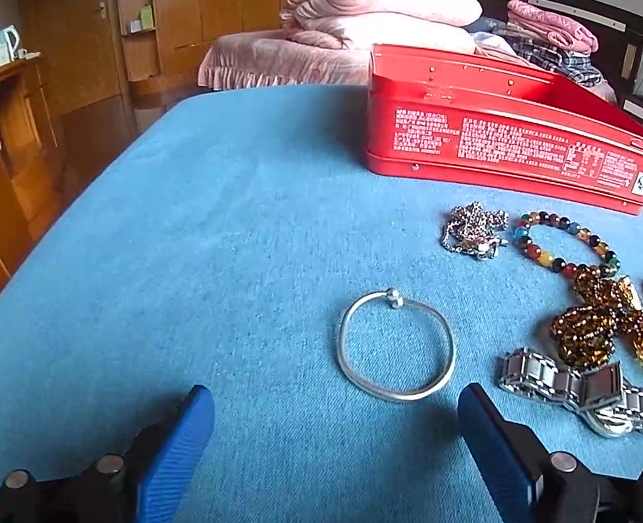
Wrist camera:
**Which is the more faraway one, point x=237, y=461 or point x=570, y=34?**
Point x=570, y=34

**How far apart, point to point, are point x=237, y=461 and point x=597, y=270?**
196 mm

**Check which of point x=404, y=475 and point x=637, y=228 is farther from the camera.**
Point x=637, y=228

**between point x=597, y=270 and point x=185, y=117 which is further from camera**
Point x=185, y=117

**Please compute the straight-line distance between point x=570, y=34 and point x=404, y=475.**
1924 mm

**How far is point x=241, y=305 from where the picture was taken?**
156 mm

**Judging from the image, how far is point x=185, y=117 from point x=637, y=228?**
454 mm

